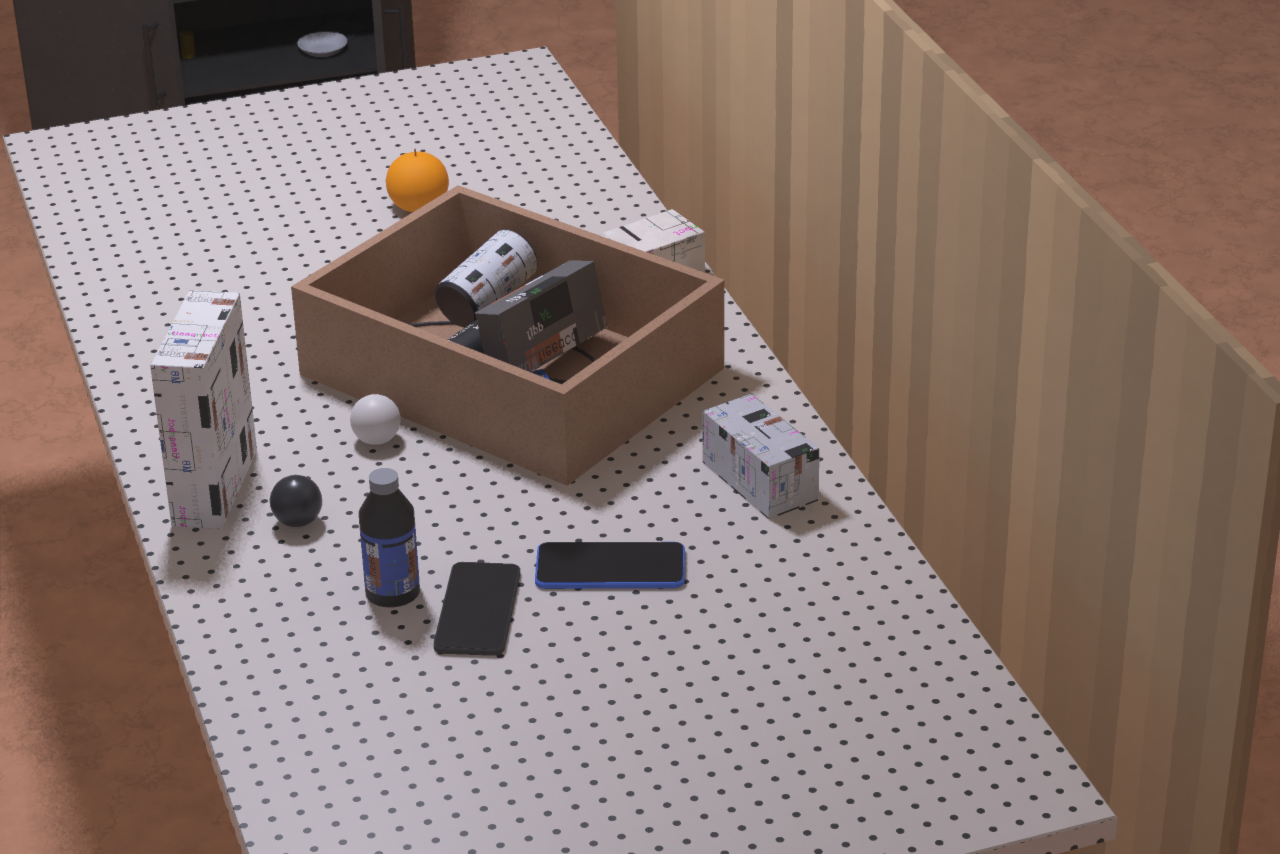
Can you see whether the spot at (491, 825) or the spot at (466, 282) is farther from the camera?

The spot at (466, 282)

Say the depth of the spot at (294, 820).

2.64 m

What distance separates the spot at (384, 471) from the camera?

2.87 m

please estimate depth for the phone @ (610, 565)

2.96 m

